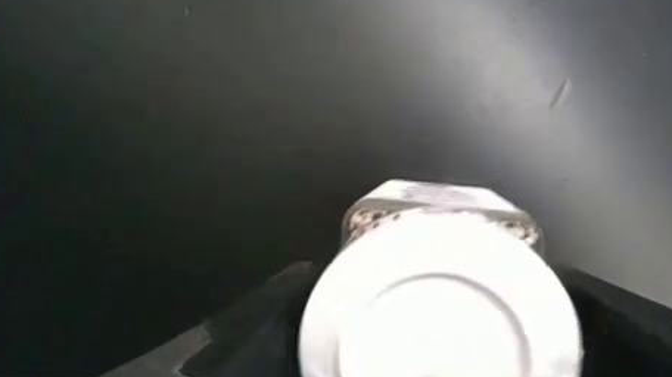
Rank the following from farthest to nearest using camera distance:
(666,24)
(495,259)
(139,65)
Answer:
(139,65) → (666,24) → (495,259)

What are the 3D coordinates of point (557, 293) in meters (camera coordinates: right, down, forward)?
(0.039, 0.018, 0.080)

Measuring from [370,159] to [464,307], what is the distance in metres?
0.112

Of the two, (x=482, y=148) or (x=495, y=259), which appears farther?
(x=482, y=148)

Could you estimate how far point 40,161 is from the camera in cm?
22.0

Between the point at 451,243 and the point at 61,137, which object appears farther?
the point at 61,137

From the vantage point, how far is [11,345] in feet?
0.756

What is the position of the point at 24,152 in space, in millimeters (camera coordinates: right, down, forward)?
(-135, -16, 222)

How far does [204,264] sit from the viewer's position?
20.8 cm

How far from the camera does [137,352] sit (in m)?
0.217

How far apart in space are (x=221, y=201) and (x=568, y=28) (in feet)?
0.496

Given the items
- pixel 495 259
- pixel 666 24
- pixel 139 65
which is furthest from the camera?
pixel 139 65

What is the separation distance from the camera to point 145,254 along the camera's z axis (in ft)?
0.699

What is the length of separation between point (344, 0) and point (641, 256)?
5.93 inches

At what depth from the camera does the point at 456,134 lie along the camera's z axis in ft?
0.597

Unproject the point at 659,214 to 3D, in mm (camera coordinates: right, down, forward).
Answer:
(121, 10, 168)

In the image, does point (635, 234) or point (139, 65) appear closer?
point (635, 234)

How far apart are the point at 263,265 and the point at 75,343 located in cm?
9.6

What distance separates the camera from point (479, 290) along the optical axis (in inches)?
3.28

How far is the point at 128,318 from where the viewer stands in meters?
0.217

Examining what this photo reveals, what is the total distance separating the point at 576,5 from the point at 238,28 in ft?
0.427

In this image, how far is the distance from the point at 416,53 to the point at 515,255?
120 mm

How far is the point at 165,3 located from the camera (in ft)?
0.667
